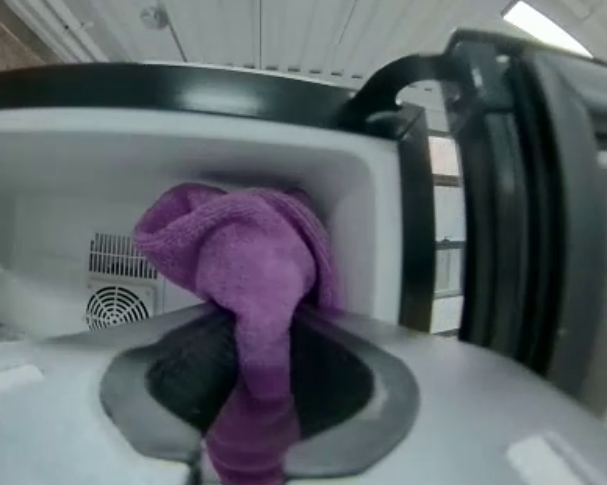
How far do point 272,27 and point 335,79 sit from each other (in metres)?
0.919

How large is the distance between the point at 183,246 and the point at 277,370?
2.80 inches

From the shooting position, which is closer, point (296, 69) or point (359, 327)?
point (359, 327)

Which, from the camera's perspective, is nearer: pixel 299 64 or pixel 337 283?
pixel 337 283

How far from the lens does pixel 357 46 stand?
5.408 ft

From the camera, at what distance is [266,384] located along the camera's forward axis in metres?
0.109

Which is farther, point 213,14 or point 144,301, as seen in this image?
point 213,14

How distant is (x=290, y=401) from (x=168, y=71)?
150 mm

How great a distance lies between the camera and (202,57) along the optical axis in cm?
165.6

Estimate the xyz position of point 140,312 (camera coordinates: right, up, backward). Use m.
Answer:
(-0.174, -0.085, -0.225)

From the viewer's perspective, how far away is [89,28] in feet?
2.648

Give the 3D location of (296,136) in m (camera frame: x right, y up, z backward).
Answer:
(-0.001, 0.030, -0.063)

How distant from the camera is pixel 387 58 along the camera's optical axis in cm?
181.0

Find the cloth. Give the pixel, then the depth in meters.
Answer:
[233,280], 0.095 meters

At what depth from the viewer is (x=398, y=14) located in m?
1.272

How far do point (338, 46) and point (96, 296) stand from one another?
7.729ft

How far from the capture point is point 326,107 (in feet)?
0.212

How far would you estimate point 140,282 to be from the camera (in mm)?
231
